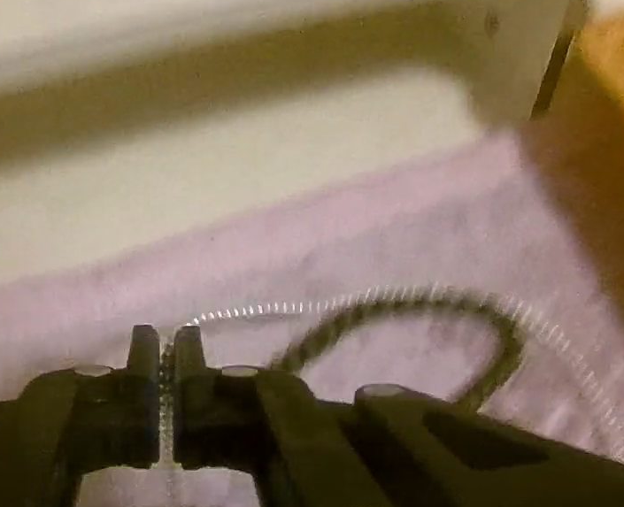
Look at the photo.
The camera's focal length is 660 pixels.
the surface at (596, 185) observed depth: 0.284 m
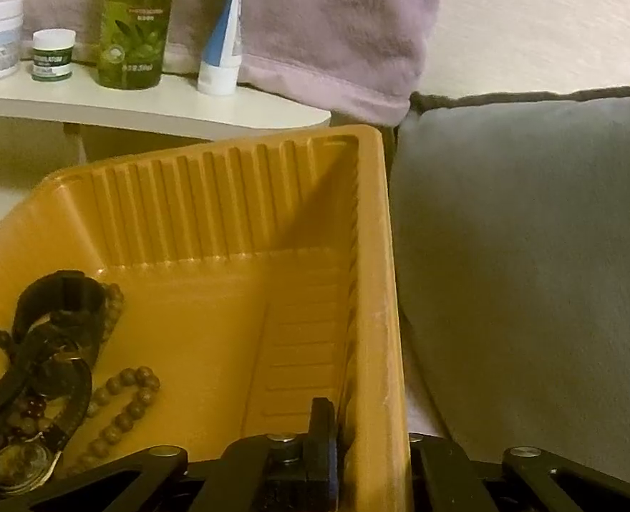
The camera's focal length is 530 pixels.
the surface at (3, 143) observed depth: 0.399 m
